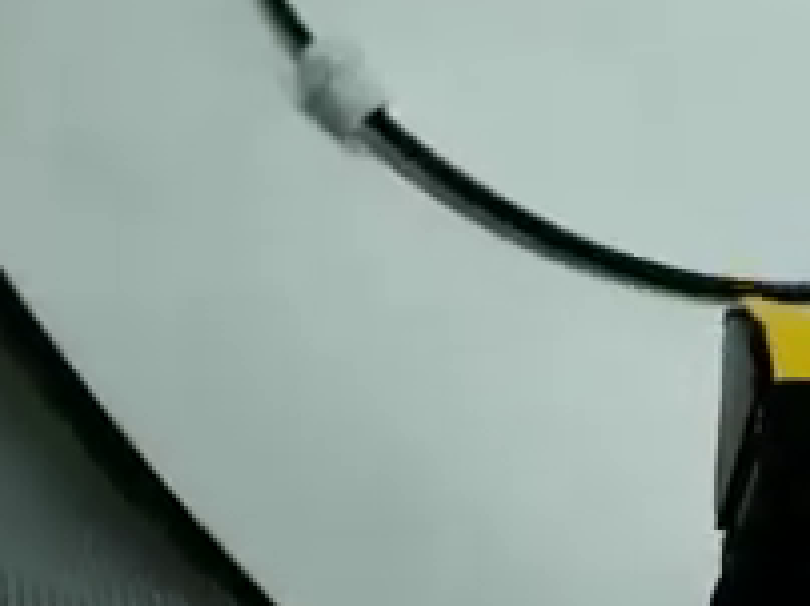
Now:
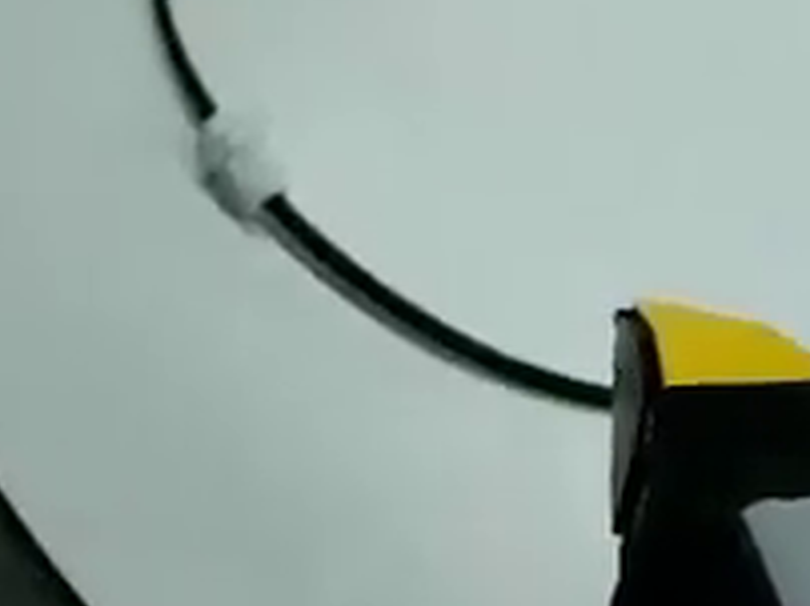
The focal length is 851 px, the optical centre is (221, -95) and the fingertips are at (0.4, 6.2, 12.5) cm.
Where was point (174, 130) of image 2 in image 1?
[270, 58]
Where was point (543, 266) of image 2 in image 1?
[635, 172]
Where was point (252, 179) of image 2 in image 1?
[353, 98]
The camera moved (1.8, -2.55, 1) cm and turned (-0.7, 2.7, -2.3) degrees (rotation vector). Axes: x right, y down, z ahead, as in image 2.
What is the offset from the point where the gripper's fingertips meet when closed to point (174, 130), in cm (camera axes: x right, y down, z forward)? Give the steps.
Match in image 1: (270, 58)
Lens distortion: small
Without the rotation = (270, 58) rotated by (0.7, -2.7, 2.3) degrees = (224, 48)
Disparity in y = 48 - 130 = -82 px
Pixels from centre = 48 - (-95) = 143 px
Depth = (focal length × move down - pixels from centre × move ahead) / disparity = (851 × (-2.55) - 143 × 1) / (-82) = (-2170.05 - 143) / (-82) = -2313.05 / (-82) = 28.2 cm
Right of the camera ≈ -1.6 cm
Down from the camera ≈ 7.6 cm
From the fingertips = (right, down, depth) - fingertips = (-1.6, 7.6, 28.2) - (0.4, 6.2, 12.5) = (-2.0, 1.4, 15.7) cm
If I closed now, would that point be between the fingertips? no
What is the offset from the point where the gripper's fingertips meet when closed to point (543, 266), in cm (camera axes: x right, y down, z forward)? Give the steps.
Match in image 1: (635, 172)
Lens distortion: too large to triangulate
Estimated depth ≈ 22.3 cm
Right of the camera ≈ 9.5 cm
Down from the camera ≈ 10.7 cm
From the fingertips = (right, down, depth) - fingertips = (9.5, 10.7, 22.3) - (0.4, 6.2, 12.5) = (9.1, 4.5, 9.8) cm
If I closed now, would that point be between the fingertips? no
